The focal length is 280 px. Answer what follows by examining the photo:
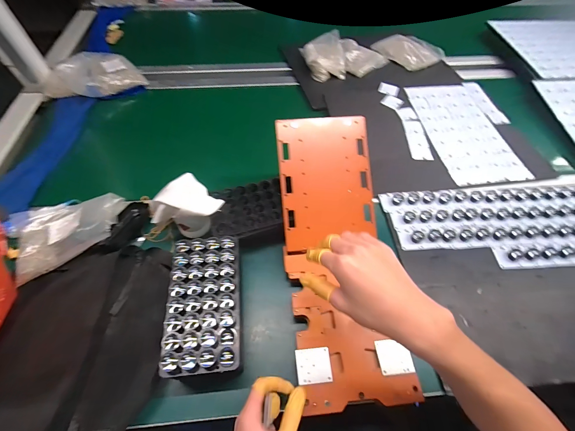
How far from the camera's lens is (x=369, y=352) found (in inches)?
16.10

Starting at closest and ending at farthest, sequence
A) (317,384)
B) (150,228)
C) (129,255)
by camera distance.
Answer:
(317,384)
(129,255)
(150,228)

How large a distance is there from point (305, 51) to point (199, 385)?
0.88m

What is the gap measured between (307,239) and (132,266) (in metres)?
0.30

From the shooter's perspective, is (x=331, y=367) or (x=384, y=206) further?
(x=384, y=206)

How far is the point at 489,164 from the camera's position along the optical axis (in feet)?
2.11

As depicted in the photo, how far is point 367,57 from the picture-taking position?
2.783 feet

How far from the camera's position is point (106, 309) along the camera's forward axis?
0.43 m

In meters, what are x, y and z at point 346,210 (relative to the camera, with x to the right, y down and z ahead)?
(0.105, -0.009, 0.495)

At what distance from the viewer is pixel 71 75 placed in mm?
753

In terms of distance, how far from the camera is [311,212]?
48.7 cm

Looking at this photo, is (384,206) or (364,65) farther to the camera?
(364,65)

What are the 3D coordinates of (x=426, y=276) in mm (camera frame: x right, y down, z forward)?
(253, 111, 508)

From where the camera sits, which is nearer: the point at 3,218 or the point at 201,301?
the point at 201,301

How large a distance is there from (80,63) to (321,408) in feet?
3.34

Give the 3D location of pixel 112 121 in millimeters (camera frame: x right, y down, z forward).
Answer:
(-501, -269, 796)

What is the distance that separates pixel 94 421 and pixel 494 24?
4.808 feet

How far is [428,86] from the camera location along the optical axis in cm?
80.3

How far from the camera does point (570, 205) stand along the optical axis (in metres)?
0.58

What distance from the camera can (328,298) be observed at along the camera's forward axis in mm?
306

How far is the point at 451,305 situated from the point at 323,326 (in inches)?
9.17

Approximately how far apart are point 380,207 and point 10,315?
65.5cm

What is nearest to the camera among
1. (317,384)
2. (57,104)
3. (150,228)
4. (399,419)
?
(317,384)
